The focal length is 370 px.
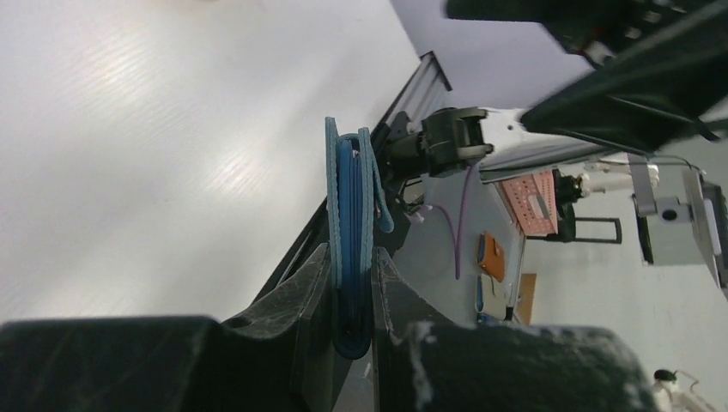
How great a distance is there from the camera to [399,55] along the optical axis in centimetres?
65.8

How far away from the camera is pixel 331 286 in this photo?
108 millimetres

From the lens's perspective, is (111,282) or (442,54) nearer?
(111,282)

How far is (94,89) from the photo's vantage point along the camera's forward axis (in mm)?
285

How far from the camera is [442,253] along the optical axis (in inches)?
26.17

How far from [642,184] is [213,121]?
2.624 feet

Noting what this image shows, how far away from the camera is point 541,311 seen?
246.8cm

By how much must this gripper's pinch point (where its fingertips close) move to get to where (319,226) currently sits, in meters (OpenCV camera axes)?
(-0.055, 0.003, 0.299)

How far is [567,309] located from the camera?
2.382 metres

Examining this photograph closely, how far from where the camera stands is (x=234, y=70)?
388 mm

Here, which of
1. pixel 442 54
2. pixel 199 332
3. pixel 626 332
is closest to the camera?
pixel 199 332

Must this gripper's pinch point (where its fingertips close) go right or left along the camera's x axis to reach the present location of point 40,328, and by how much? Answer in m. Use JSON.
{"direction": "left", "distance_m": 0.025}

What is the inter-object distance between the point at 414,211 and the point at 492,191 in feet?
1.229

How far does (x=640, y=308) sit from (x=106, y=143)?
2652 millimetres

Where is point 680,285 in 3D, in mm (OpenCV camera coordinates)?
(1783, 431, 2108)

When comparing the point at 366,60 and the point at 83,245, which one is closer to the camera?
the point at 83,245

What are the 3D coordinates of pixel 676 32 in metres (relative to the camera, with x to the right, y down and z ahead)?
(0.127, -0.074, 0.152)

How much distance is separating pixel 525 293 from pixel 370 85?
2457 millimetres

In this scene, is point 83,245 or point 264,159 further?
point 264,159

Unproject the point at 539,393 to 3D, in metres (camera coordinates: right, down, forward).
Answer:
(0.014, 0.015, 0.030)

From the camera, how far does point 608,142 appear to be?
18.6 centimetres

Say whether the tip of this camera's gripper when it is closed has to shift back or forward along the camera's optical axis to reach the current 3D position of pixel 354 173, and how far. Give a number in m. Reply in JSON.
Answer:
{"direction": "back", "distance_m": 0.028}

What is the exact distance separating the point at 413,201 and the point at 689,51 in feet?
1.520

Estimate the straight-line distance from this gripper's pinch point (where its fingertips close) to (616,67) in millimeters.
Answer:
135

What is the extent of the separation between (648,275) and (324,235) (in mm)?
2527

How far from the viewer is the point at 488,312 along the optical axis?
2.430ft

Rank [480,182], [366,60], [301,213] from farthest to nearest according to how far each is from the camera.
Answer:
[480,182], [366,60], [301,213]
